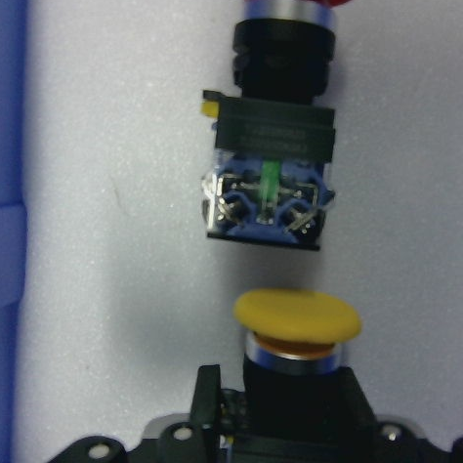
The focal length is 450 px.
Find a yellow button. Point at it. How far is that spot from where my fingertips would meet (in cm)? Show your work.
Where the fingertips would meet: at (281, 392), depth ≈ 16.0 cm
Yellow button: at (313, 316), depth ≈ 13.6 cm
Ahead = object depth − fingertip depth = 13.6 − 16.0 = -2.4 cm
Right of the fingertips ≈ 0.7 cm
Down from the fingertips ≈ -3.1 cm
Distance = √(ahead² + right² + down²) = √((-2.4)² + 0.7² + (-3.1)²) = 4.0 cm
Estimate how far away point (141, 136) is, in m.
0.152
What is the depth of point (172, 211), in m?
0.155
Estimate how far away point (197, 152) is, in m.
0.153
